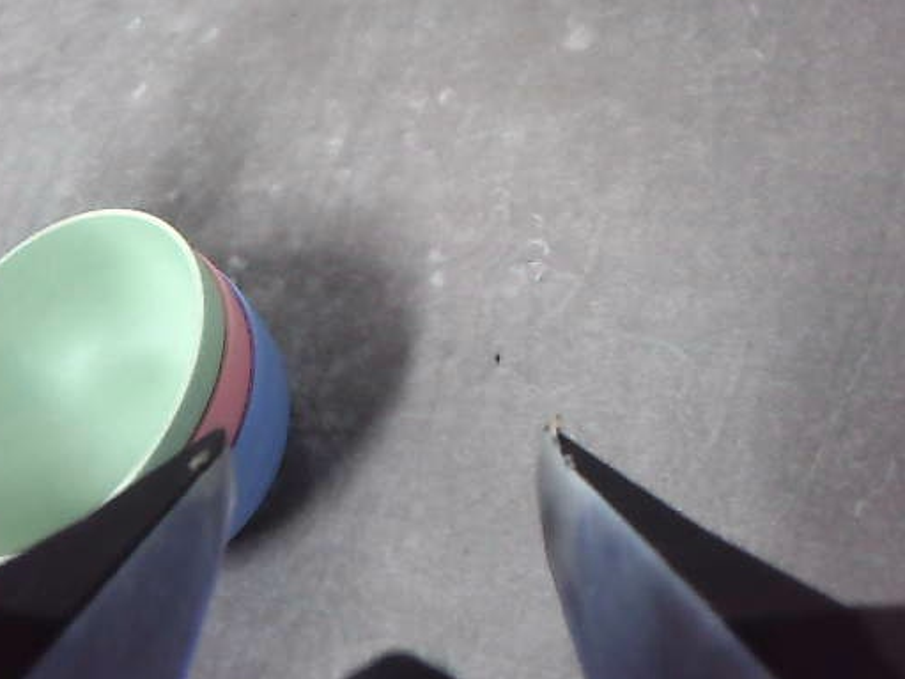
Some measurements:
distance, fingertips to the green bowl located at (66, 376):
28.3 cm
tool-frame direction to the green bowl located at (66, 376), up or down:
down
